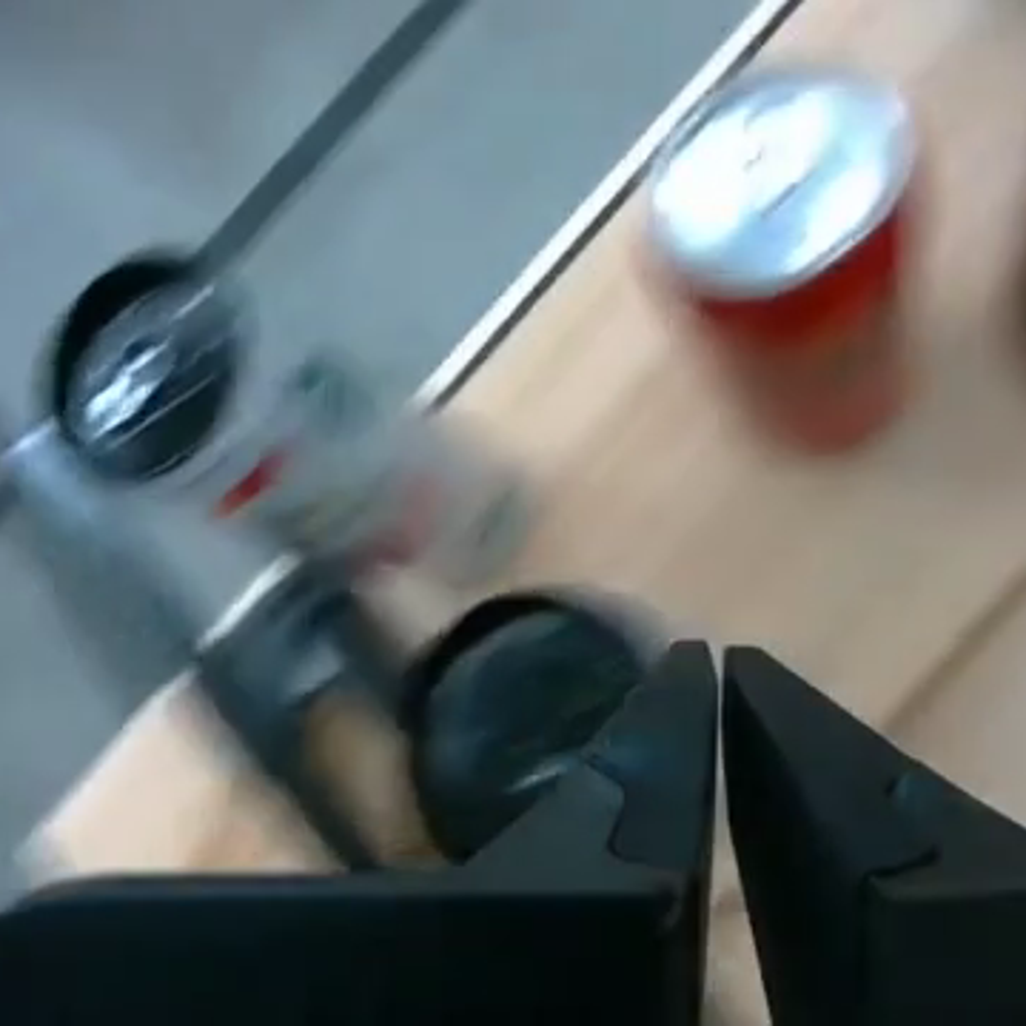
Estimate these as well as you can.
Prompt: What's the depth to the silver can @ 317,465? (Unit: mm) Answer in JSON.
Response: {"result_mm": 218}

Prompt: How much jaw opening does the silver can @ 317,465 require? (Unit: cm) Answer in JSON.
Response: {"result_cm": 4.6}

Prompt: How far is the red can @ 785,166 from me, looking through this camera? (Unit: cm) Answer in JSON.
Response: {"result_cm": 20.0}

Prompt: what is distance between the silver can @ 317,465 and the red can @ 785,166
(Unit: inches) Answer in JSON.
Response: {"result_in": 5.0}

